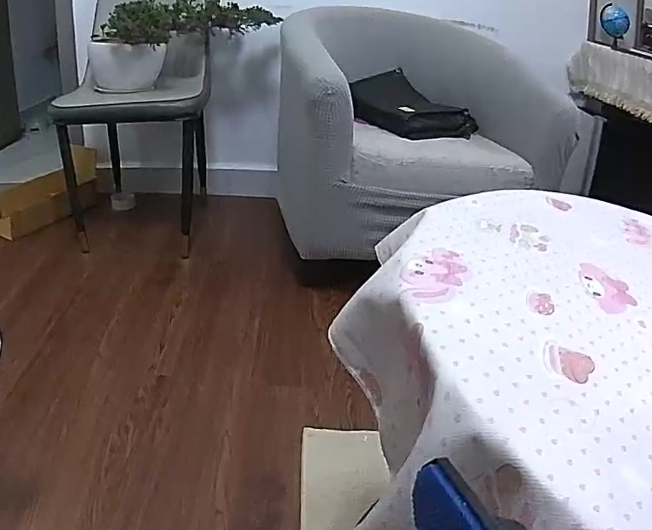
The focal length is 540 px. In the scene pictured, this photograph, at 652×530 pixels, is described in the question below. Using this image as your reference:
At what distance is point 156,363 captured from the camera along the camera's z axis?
40.25 inches

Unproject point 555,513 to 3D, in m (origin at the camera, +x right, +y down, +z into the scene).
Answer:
(0.100, 0.097, 0.190)

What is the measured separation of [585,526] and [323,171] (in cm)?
101.2

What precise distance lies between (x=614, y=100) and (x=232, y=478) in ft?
5.061

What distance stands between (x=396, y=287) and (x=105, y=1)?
1.555m

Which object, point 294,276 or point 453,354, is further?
point 294,276

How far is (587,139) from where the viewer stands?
1571mm

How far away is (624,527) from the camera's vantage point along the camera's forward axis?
178mm

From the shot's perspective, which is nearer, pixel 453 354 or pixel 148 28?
pixel 453 354

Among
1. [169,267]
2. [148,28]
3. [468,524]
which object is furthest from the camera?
[169,267]

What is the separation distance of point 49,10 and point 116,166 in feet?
5.628

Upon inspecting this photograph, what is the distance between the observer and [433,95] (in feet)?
5.031

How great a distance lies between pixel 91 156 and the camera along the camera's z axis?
5.469 feet

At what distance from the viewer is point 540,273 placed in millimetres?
371

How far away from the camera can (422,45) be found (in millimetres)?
1531

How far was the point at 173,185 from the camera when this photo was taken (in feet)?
5.991

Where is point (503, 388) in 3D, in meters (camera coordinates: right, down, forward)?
(0.091, 0.058, 0.252)
